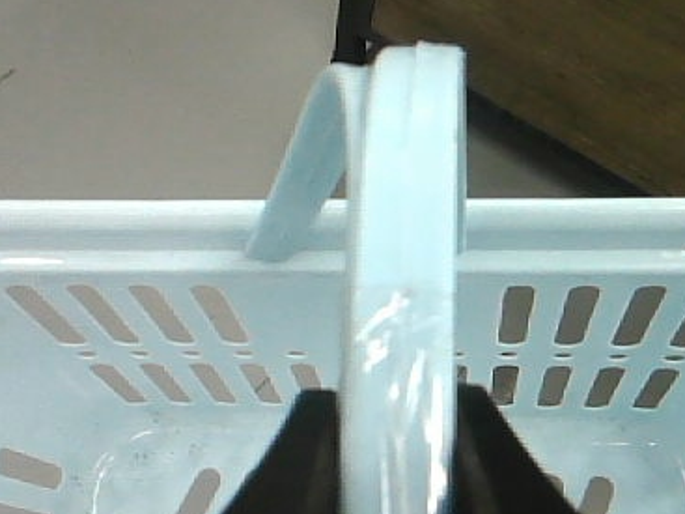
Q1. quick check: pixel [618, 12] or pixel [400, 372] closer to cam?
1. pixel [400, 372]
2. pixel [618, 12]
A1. 1.

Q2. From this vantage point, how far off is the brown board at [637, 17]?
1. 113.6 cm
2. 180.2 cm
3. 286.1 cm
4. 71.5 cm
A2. 1.

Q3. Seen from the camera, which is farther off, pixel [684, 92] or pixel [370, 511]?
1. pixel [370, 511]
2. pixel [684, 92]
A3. 2.

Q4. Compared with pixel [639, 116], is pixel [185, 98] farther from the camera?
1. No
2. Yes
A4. 2.

